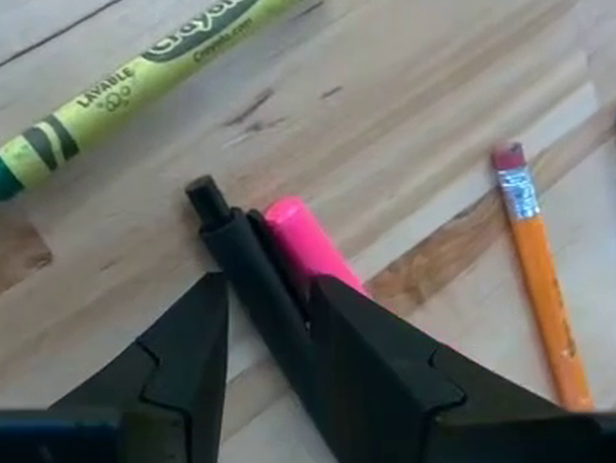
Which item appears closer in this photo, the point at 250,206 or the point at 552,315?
the point at 250,206

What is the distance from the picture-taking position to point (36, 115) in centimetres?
9.3

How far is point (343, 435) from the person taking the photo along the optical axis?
0.089 m

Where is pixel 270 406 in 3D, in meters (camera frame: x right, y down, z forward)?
(-0.009, 0.041, 0.130)

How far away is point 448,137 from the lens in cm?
14.5

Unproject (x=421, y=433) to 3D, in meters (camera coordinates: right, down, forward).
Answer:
(0.012, 0.022, 0.064)

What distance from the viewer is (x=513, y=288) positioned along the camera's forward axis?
166 millimetres

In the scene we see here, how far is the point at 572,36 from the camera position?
0.534 feet

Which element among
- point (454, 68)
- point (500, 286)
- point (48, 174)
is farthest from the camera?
point (500, 286)

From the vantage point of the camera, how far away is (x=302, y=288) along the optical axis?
0.403 feet

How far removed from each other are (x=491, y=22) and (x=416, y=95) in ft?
0.101

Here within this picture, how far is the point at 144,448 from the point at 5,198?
69mm

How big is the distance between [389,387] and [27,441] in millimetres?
48

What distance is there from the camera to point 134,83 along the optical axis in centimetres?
9.4

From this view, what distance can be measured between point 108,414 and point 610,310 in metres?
0.190

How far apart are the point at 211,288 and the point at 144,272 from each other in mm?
20

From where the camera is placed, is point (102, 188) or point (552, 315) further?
point (552, 315)

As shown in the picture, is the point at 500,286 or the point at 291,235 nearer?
the point at 291,235

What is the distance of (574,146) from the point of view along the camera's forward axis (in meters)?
0.170

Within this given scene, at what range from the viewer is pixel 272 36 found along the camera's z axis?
115 mm

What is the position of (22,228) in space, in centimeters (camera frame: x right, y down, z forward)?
(-5.3, 0.0, 9.5)

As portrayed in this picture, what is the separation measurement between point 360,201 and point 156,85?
58 mm

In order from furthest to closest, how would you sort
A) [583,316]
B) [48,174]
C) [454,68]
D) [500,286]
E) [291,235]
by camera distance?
[583,316] > [500,286] > [454,68] > [291,235] > [48,174]
